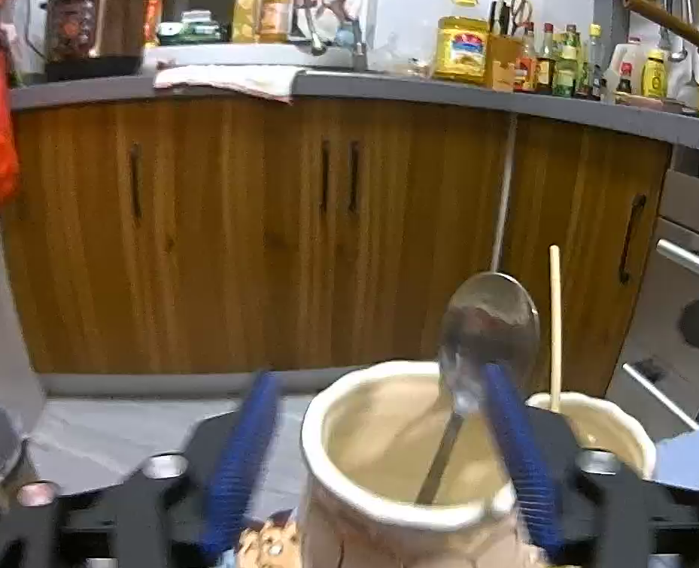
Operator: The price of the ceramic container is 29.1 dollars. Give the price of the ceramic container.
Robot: 29.1 dollars
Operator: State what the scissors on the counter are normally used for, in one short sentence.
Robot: They are used for cutting things.
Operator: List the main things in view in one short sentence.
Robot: There are cabinets, a counter with bottles and a cloth, a container holding a spoon, a thin stick and two blue gripper fingers.
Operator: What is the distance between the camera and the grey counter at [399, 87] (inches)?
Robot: 34.8 inches
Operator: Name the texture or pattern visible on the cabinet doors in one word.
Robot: Woodgrain
